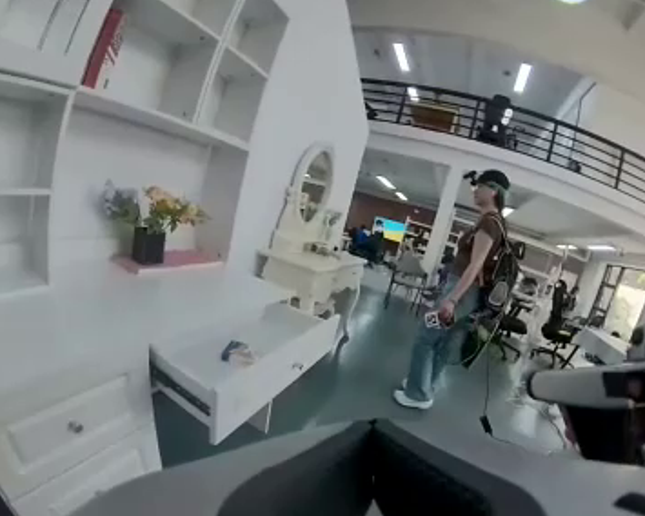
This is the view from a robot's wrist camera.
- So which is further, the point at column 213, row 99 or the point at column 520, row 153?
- the point at column 520, row 153
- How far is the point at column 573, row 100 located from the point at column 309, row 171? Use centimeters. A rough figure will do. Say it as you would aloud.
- five hundred twenty-four centimetres
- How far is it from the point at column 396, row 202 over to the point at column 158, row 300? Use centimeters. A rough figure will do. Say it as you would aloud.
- five hundred forty-one centimetres
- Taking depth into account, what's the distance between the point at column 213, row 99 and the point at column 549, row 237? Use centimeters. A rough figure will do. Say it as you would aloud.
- five hundred ninety-six centimetres
